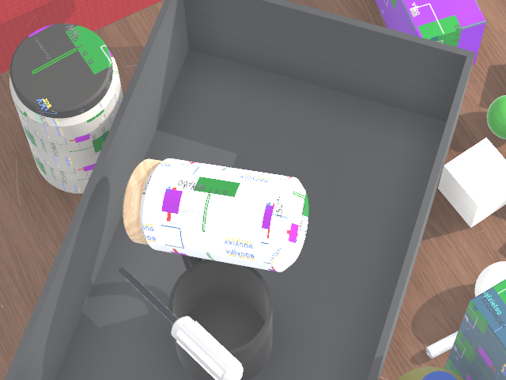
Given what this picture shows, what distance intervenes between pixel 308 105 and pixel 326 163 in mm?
60

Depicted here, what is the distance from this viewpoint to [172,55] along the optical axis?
3.941ft

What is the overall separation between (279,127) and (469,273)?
0.698 feet

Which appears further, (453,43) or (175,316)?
(453,43)

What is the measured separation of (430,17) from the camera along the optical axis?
1182 millimetres

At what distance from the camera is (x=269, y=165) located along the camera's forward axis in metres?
1.204

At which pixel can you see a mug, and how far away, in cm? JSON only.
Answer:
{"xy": [225, 312], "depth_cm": 114.3}

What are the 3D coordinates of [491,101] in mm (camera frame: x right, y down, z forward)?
(216, -80, 1232)

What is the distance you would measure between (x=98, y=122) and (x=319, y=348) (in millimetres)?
261

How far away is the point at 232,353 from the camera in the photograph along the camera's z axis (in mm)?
1043

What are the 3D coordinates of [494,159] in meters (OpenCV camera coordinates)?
(0.205, -0.026, 1.156)

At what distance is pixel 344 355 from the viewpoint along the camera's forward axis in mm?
1130

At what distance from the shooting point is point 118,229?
118.0 cm

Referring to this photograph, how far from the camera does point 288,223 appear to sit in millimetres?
1027

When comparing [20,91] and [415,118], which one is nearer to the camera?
[20,91]

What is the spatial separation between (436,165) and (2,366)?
395 mm

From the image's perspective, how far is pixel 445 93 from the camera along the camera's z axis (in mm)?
1177
